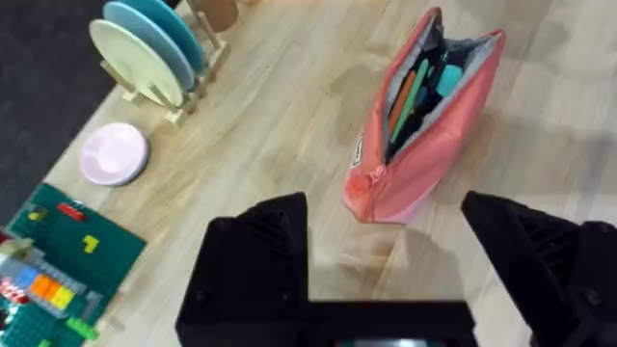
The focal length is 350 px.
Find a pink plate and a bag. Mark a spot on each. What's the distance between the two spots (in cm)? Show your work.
Pink plate: pixel (114, 149), depth ≈ 42.3 cm
Bag: pixel (392, 177), depth ≈ 30.3 cm
Difference in the image plane ≈ 30.8 cm
Depth difference = 42.3 - 30.3 = 12.0 cm
Straight-line distance = √(difference in the image plane² + depth difference²) = √(30.8² + 12.0²) = 33.1 cm
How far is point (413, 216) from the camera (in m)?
0.370
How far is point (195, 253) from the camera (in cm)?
38.4
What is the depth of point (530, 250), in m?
0.127
